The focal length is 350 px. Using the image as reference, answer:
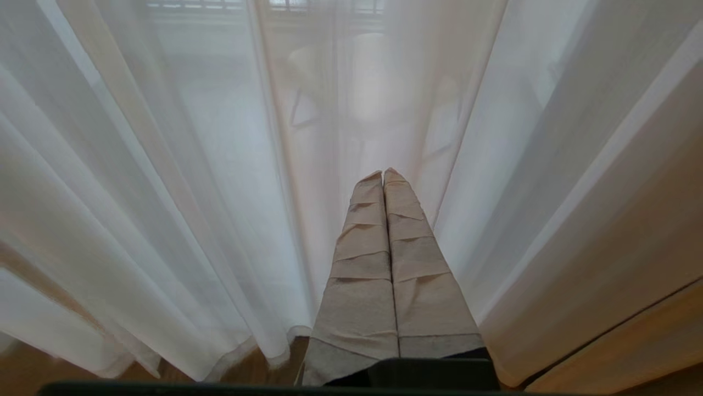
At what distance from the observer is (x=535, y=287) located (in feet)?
2.417

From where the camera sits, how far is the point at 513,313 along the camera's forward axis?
32.15 inches

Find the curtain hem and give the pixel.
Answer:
(236,352)

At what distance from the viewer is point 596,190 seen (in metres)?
0.539

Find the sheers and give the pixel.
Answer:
(165, 165)

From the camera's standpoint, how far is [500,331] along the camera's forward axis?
88.5cm

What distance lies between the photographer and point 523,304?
785 millimetres

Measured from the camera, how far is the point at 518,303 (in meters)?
0.787
